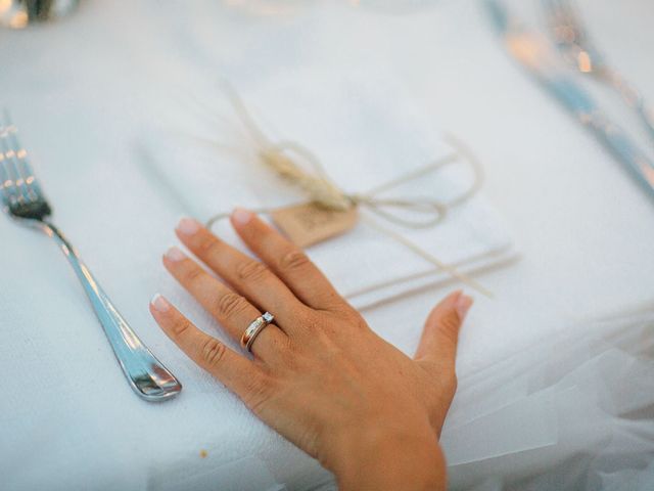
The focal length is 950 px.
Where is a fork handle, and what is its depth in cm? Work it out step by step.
Position in the image: (122, 332)
Opposite edges: (46, 222), (165, 398)
Size in pixels = sqrt((165 - 46)^2 + (398 - 222)^2) = 212 px
True size: about 9.9 cm
Distance from the camera = focal length * true size / size in pixels = 950 * 9.9 / 212 = 44.4 cm
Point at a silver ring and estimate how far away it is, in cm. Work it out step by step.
Position in the image: (255, 329)
Opposite edges: (242, 346), (269, 312)
Size in pixels = sqrt((269 - 242)^2 + (346 - 312)^2) = 43 px
True size: about 2.1 cm
Distance from the camera = focal length * true size / size in pixels = 950 * 2.1 / 43 = 46.4 cm
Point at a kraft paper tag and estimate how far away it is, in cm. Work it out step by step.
Position in the image: (313, 223)
Opposite edges: (275, 223), (356, 222)
Size in pixels = sqrt((356 - 275)^2 + (223 - 222)^2) = 81 px
True size: about 4.3 cm
Distance from the camera = focal length * true size / size in pixels = 950 * 4.3 / 81 = 50.4 cm
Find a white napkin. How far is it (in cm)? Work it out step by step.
Position in the image: (352, 160)
Opposite edges: (177, 123), (511, 242)
Size in pixels = sqrt((511 - 177)^2 + (242 - 123)^2) = 355 px
True size: about 20.0 cm
Distance from the camera = focal length * true size / size in pixels = 950 * 20.0 / 355 = 53.5 cm
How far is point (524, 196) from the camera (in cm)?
54.6
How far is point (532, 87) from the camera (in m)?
0.608
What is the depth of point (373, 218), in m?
0.523
